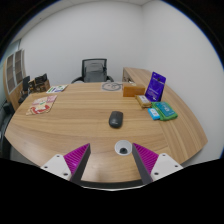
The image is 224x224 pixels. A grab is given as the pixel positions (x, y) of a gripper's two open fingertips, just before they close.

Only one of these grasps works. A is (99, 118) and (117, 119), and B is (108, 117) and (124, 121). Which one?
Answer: B

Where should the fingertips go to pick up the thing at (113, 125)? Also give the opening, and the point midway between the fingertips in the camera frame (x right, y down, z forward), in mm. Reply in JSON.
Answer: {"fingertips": [[107, 118], [124, 121]], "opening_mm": 84, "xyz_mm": [19, 38, 414]}

